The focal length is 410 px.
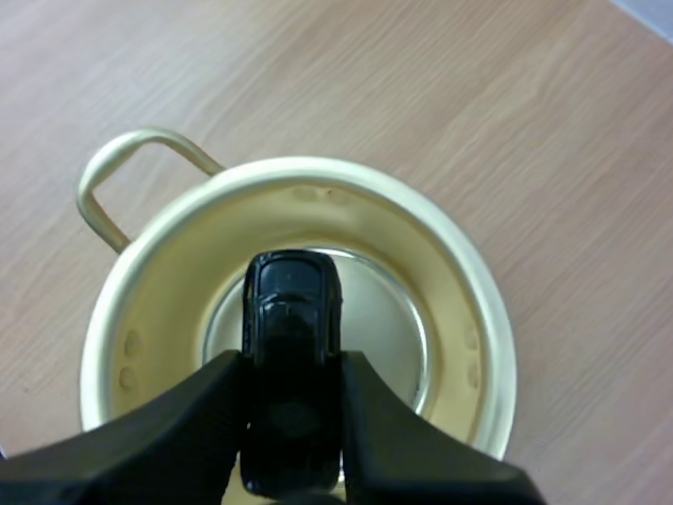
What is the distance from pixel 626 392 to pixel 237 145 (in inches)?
10.13

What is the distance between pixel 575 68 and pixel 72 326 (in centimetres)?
34.1

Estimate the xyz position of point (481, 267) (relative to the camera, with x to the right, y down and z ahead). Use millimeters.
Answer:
(53, 4, 152)

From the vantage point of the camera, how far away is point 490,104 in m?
0.248

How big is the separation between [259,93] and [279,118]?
0.078ft

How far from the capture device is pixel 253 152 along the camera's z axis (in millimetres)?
253

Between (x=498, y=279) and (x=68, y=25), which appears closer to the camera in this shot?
(x=498, y=279)

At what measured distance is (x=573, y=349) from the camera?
8.37 inches

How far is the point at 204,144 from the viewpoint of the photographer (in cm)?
25.8

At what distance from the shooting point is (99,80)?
0.901 ft

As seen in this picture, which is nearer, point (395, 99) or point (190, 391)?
point (190, 391)

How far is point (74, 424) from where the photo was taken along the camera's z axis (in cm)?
22.3

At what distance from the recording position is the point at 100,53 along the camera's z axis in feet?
0.918

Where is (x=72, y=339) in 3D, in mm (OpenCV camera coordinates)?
(-155, 48, 234)

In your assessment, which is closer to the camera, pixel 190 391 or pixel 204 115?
pixel 190 391

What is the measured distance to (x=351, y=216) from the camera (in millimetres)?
172

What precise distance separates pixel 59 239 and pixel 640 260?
339mm
